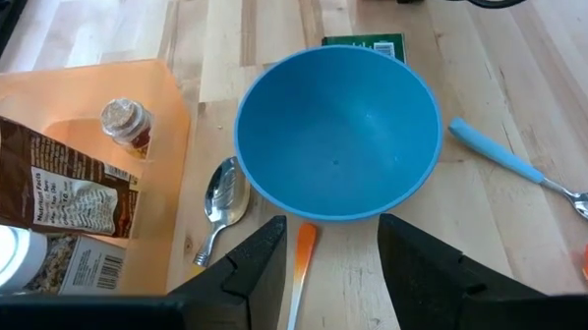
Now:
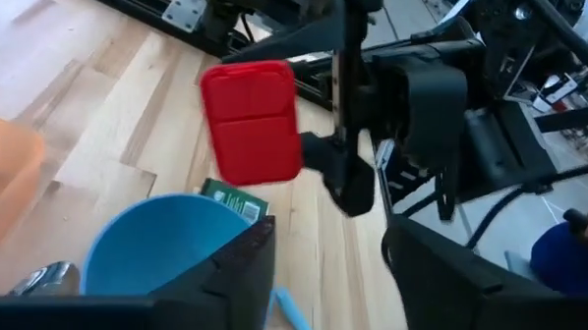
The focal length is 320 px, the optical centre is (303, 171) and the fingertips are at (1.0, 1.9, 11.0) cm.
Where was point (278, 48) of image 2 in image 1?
out of view
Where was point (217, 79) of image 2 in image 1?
out of view
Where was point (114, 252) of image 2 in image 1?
[259, 134]
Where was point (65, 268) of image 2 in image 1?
[232, 161]
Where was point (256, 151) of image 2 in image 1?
out of view
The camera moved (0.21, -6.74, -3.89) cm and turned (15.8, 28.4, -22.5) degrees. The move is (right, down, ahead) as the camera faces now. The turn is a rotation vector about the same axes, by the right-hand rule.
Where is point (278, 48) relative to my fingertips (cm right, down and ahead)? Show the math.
In image 1: out of view, so can't triangulate
Estimated depth ~ 19.2 cm
Right of the camera = (x - centre x) * depth / focal length = (278 - 303) * 19.2 / 320 = -1.5 cm
Down from the camera = (y - centre y) * depth / focal length = (48 - 171) * 19.2 / 320 = -7.4 cm
Offset = (right, down, depth) - fingertips = (-1.5, -7.4, 19.2) - (1.0, 1.9, 11.0) = (-2.5, -9.3, 8.2) cm
Between the fingers? no
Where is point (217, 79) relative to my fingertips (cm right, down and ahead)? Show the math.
In image 1: out of view, so can't triangulate
Estimated depth ~ 15.3 cm
Right of the camera = (x - centre x) * depth / focal length = (217 - 303) * 15.3 / 320 = -4.1 cm
Down from the camera = (y - centre y) * depth / focal length = (79 - 171) * 15.3 / 320 = -4.4 cm
Offset = (right, down, depth) - fingertips = (-4.1, -4.4, 15.3) - (1.0, 1.9, 11.0) = (-5.1, -6.3, 4.3) cm
Between the fingers? no
